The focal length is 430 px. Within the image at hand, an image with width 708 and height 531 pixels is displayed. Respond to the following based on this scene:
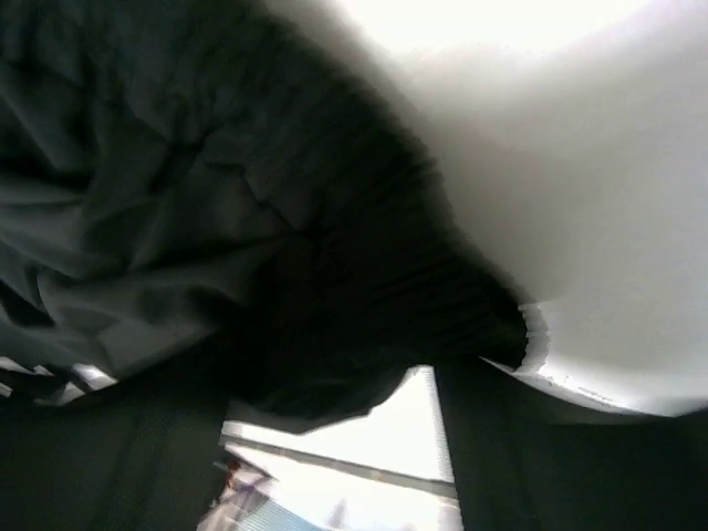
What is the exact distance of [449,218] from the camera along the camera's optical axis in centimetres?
10.6

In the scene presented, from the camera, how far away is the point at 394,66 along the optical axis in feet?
0.268

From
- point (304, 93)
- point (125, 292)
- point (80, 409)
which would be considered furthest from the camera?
point (125, 292)

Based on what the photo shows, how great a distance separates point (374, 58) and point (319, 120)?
0.021 meters

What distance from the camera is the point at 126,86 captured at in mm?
112

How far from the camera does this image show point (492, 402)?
7.5cm

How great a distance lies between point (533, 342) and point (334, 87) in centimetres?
9.3

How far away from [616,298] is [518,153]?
0.156 feet

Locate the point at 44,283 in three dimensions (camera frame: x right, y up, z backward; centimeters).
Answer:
(-12.5, -0.5, -17.3)

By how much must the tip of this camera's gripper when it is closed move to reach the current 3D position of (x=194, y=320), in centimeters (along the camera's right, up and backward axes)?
(-5.1, -0.1, -0.4)

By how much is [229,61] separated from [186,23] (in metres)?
0.011

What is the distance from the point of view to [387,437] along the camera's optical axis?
0.877 ft

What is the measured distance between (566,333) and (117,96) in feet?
0.460

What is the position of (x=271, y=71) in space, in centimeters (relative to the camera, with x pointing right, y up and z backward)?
(-1.8, 4.4, -9.4)

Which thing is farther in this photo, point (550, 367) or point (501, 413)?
point (550, 367)

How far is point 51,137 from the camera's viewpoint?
0.417 feet

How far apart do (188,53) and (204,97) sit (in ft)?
0.034

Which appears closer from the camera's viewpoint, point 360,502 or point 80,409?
point 80,409

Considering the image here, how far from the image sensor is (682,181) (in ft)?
0.252

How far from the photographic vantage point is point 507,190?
9.4 centimetres

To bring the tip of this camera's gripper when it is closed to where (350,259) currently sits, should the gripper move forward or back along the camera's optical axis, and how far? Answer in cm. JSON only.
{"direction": "back", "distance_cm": 2.4}

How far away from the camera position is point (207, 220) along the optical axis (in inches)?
5.14

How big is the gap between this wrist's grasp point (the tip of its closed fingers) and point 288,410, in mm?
39

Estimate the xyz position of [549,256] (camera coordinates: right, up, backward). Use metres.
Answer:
(0.046, 0.004, -0.103)

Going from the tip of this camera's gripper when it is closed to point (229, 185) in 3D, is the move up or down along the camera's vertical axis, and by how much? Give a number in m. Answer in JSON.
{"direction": "up", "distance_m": 0.041}

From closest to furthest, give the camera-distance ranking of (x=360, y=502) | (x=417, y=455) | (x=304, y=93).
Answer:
(x=304, y=93)
(x=417, y=455)
(x=360, y=502)

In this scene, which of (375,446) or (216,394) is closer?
(216,394)
